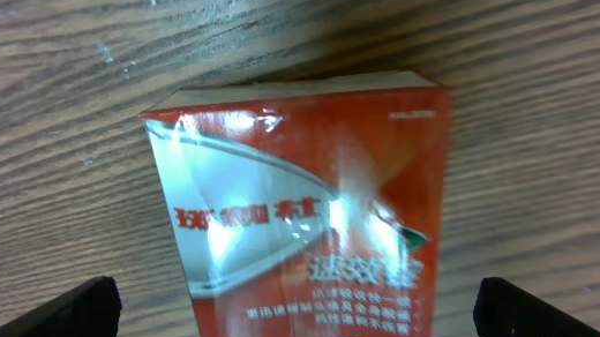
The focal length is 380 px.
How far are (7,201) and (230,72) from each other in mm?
95

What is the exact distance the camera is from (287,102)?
82 mm

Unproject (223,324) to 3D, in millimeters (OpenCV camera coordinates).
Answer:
(-23, 46, 110)

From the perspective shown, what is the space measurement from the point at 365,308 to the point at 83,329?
70 mm

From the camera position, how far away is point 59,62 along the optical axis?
108mm

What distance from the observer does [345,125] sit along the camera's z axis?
0.083m

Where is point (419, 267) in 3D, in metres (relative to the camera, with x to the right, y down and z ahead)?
(0.031, 0.025, 0.097)

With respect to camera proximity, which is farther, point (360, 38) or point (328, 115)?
point (360, 38)

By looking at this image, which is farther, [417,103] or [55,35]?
[55,35]

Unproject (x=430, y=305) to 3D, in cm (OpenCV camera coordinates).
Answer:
(3.6, 3.7, 10.4)

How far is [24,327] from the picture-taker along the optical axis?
0.066 meters

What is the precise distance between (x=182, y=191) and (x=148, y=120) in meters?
0.018

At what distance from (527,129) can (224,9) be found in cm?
9.6

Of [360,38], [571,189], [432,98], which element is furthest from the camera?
[571,189]

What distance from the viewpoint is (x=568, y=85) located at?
4.27 inches

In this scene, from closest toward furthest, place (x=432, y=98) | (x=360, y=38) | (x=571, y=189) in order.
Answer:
1. (x=432, y=98)
2. (x=360, y=38)
3. (x=571, y=189)

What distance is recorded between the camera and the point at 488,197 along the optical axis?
126 mm

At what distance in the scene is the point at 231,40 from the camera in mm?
104

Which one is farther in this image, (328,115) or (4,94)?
(4,94)

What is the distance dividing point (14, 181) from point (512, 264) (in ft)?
0.588

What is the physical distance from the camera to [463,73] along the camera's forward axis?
4.22 inches

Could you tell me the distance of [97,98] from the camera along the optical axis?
0.368 ft

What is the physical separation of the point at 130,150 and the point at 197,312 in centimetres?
5.5
